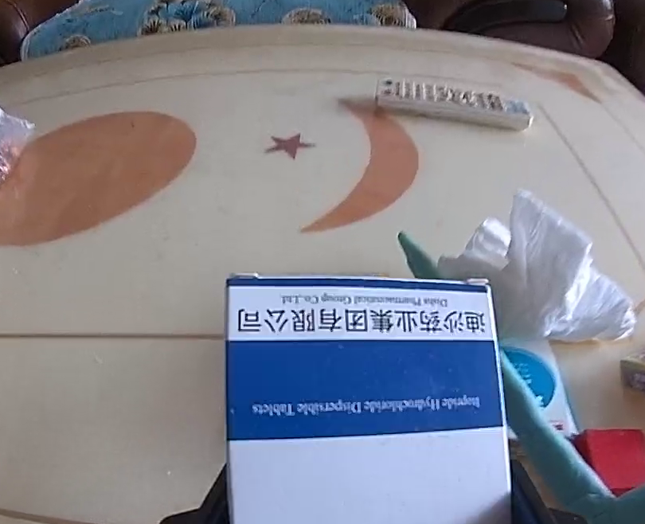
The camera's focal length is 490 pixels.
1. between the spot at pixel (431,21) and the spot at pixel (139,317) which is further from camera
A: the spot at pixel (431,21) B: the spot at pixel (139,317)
A
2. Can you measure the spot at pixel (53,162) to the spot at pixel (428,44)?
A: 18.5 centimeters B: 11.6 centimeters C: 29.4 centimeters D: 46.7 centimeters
D
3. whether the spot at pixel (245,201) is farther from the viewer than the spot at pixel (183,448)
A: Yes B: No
A
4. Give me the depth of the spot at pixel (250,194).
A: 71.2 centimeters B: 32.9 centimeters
B
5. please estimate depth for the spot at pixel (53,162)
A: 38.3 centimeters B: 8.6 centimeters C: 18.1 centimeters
A
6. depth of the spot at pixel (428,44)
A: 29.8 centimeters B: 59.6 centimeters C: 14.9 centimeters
B
